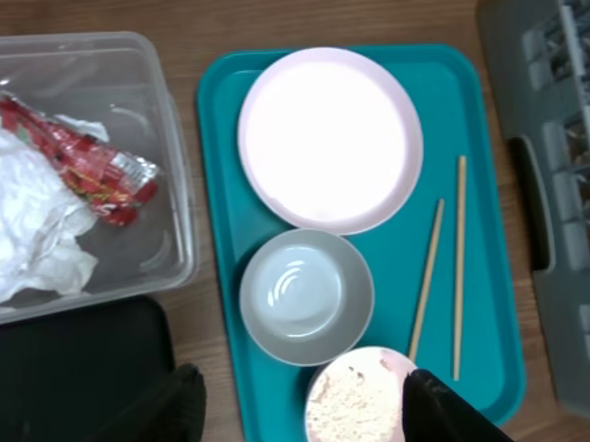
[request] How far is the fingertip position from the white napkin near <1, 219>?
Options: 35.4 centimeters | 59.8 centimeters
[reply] 35.4 centimeters
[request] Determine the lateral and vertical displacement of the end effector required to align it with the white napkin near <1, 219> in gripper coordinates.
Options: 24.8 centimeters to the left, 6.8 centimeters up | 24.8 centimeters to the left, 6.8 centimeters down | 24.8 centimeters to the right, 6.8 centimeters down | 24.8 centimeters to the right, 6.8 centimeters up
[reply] 24.8 centimeters to the left, 6.8 centimeters down
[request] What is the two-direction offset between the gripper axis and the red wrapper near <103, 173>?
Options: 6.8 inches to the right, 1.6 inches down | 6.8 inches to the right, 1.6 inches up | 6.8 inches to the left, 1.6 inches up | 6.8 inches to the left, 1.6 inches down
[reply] 6.8 inches to the left, 1.6 inches down
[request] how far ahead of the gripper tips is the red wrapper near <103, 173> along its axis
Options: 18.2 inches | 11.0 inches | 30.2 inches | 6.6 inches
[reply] 11.0 inches
